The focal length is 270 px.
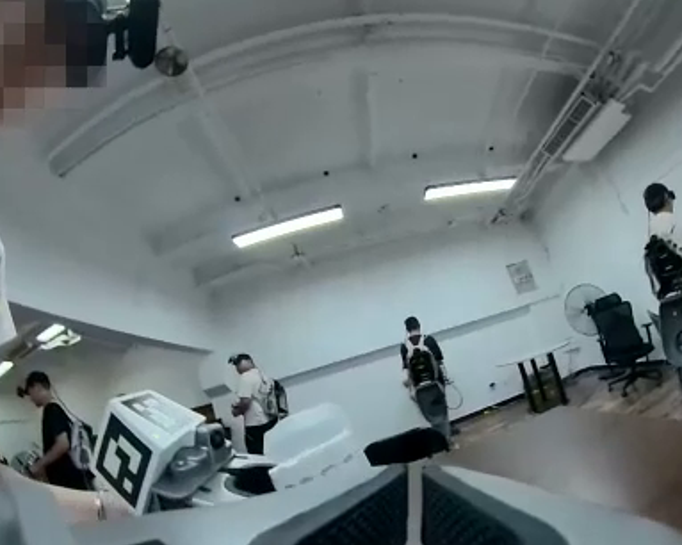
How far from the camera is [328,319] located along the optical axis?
12.693 ft

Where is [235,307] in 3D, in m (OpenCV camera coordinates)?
(-1.605, 0.484, 4.162)

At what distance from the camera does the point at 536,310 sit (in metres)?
3.39

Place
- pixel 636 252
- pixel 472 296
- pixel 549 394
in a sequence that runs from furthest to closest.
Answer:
pixel 472 296, pixel 549 394, pixel 636 252

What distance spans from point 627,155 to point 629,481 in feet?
11.86

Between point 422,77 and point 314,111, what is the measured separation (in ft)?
3.28

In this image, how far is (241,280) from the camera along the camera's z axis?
4.27 meters

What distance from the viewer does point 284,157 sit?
9.291 ft

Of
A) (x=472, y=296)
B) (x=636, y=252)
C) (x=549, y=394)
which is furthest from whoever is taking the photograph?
(x=472, y=296)

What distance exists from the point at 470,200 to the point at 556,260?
1711 millimetres

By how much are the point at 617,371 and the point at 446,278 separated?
2.78m

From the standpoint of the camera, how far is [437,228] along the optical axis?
4.02 m

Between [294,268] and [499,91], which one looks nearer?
[499,91]

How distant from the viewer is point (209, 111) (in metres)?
2.11

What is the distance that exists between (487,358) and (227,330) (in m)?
3.90

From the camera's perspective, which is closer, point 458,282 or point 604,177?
point 604,177

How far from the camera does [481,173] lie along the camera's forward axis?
10.558 feet

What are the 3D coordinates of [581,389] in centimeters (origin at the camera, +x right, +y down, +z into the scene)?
(292.2, 136.4, 223.9)

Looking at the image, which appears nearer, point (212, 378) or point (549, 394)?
point (549, 394)

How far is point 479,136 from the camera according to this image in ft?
9.32

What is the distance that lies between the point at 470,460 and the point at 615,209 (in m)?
3.60

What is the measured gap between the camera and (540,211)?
3654mm

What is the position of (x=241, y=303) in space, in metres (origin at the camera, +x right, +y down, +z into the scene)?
(-1.517, 0.433, 4.163)
